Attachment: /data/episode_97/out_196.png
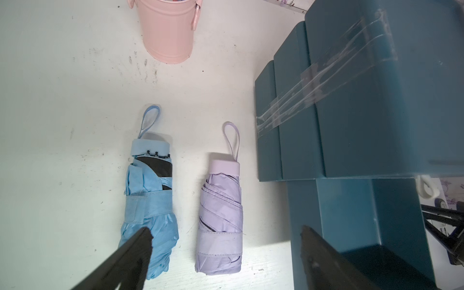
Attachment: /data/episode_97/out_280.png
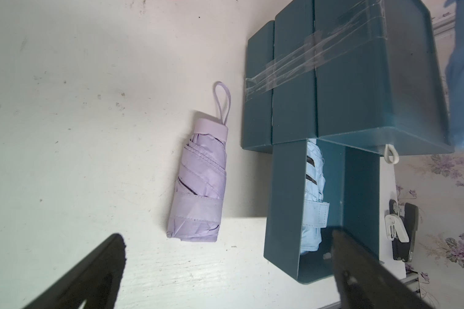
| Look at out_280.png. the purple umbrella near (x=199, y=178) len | 9 inches |
